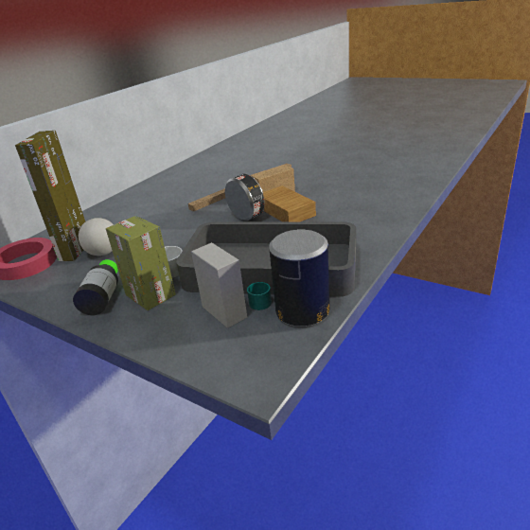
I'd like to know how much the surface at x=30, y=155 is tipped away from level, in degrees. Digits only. 90
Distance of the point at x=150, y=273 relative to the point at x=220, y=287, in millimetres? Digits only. 126
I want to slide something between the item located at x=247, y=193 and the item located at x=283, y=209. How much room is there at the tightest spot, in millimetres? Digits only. 16
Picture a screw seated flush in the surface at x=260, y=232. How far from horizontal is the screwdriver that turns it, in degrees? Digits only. 0
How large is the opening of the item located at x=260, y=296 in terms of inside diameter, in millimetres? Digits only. 29
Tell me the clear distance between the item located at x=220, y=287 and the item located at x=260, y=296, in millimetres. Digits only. 17
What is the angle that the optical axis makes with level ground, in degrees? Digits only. 31
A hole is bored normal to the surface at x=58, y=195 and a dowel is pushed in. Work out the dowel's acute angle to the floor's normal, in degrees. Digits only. 90
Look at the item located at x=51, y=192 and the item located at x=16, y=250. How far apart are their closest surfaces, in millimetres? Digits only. 8
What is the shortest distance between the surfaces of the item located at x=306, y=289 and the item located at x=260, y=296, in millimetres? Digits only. 11
